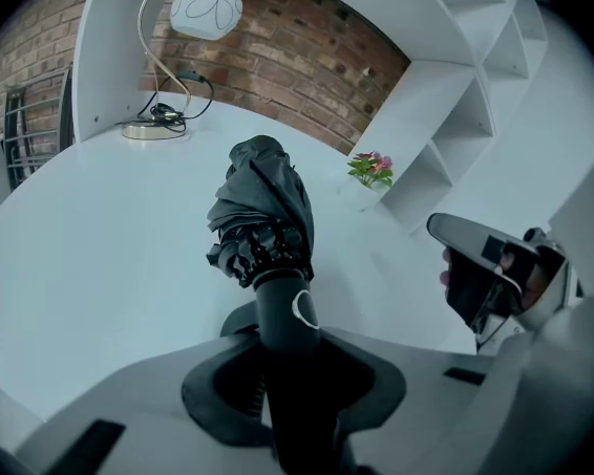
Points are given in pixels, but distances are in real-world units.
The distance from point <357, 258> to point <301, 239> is 7.8in.
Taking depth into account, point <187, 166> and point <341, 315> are 12.4in apart.
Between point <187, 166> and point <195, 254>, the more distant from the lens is point <187, 166>.
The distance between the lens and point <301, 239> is 4.2in.
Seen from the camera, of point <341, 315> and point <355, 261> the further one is point <355, 261>.
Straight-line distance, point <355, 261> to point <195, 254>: 9.4in.
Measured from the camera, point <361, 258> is 11.0in away.
